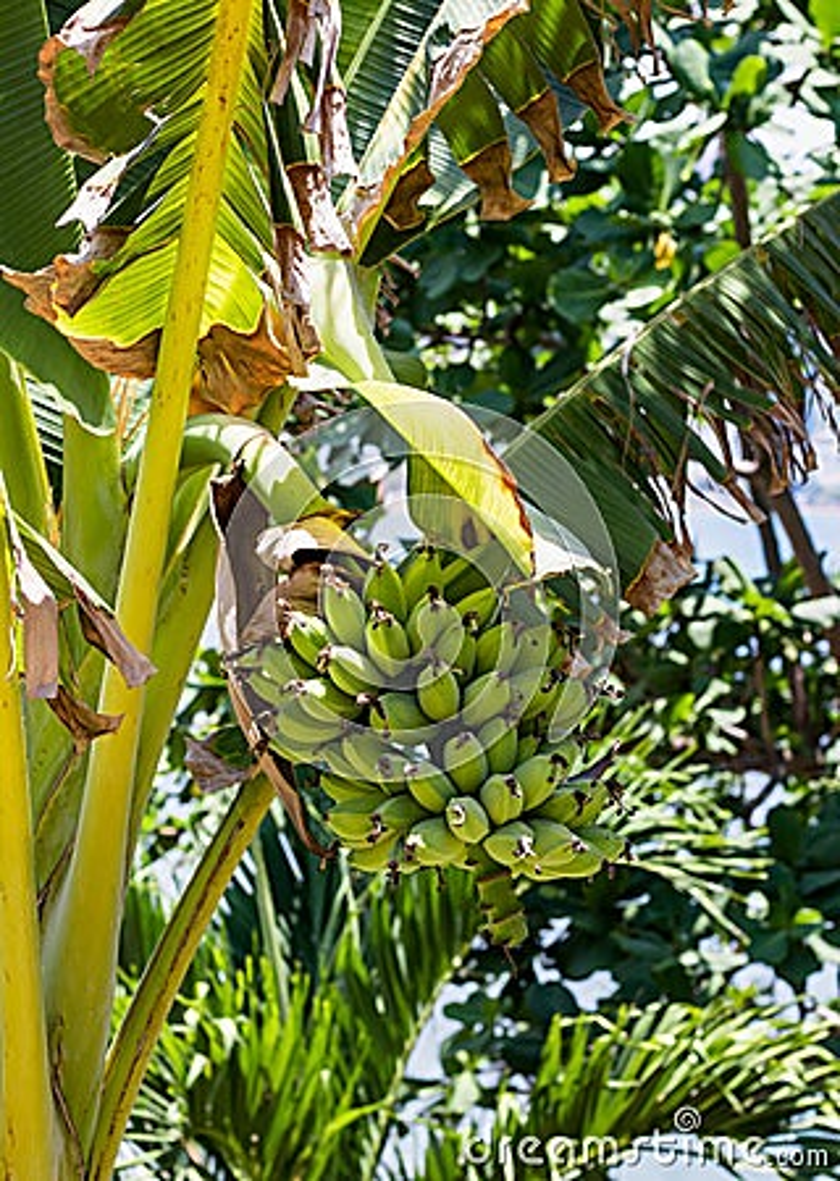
The straight-line distance between the withered leaf located at (111,641) and the surface at (471,694) is 48 centimetres.
Along the camera's viewing axis, the withered leaf located at (111,641) is 340 centimetres out.
The distance separating the banana bunch located at (437,725) and the unripe banana located at (342,610) is roughly 20 centimetres.
The banana bunch located at (437,725) is at a depth of 349 centimetres.
distance from the surface at (345,667) to the surface at (158,237) is roughly 72 centimetres
From the camera's viewpoint, the farther of the surface at (471,694) and the surface at (98,528) is the surface at (98,528).
The unripe banana located at (342,610) appears at a camera distance of 349 centimetres.
